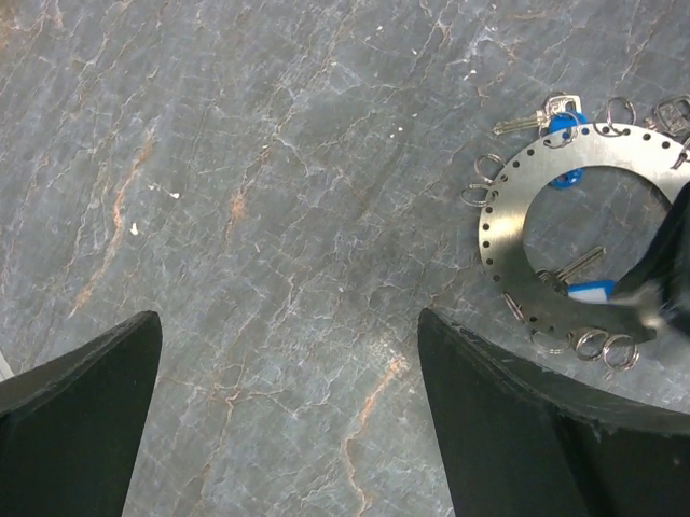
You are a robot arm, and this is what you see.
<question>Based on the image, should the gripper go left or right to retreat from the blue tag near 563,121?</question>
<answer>left</answer>
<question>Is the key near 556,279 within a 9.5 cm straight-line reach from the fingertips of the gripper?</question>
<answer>no</answer>
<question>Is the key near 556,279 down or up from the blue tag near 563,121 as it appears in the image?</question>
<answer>down</answer>
